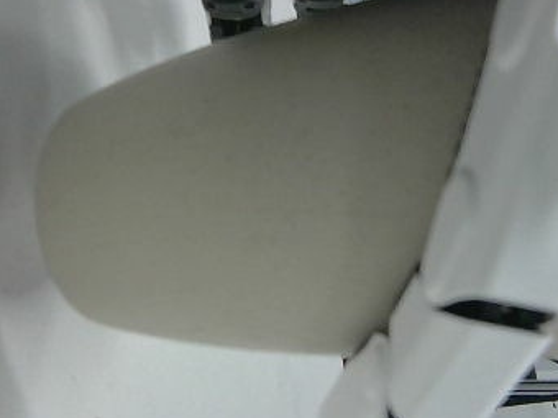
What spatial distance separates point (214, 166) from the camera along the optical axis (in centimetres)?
12.0

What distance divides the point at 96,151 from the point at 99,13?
107mm

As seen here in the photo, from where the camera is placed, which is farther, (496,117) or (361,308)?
(361,308)

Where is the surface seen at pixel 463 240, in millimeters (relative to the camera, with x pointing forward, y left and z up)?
(86, -21, -4)

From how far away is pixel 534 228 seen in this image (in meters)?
0.081

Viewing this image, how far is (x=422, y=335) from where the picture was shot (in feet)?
0.311

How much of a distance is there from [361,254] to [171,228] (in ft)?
0.109

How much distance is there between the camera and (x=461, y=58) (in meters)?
0.103

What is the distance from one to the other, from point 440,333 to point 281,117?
0.137 ft

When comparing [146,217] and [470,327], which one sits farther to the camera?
[146,217]

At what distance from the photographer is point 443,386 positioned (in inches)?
3.81

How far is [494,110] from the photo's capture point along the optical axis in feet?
0.261

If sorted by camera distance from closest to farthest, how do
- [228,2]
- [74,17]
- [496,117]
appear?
[496,117], [228,2], [74,17]

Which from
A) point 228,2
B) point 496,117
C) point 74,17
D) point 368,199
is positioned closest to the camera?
point 496,117

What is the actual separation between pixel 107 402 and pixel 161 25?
0.133m

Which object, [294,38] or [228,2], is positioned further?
[228,2]

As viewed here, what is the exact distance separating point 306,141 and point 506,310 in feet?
0.130

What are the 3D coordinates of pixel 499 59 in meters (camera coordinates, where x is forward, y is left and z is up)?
(0.078, -0.023, 0.016)

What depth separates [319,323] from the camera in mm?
120

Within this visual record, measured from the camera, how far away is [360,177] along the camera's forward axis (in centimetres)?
10.9

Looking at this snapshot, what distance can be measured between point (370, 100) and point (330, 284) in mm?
28

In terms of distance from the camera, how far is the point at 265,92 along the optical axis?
11.8 centimetres

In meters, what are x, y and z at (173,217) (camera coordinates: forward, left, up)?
(0.125, 0.017, -0.001)
